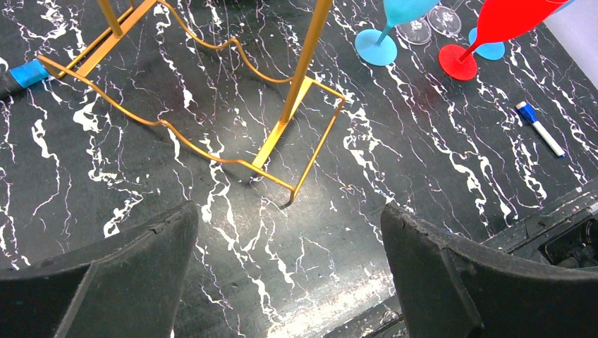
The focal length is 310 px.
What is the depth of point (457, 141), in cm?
47.6
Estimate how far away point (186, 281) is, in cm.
34.1
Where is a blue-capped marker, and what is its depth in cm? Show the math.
Position in the image: (526, 109)
Endpoints: (519, 102), (565, 154)
Apparent size = sqrt((565 - 519)^2 + (154 - 102)^2) = 69 px
True size: about 11.2 cm
Distance from the camera = focal length * true size / apparent size = 310 * 11.2 / 69 = 50.3 cm
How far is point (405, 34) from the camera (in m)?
0.530
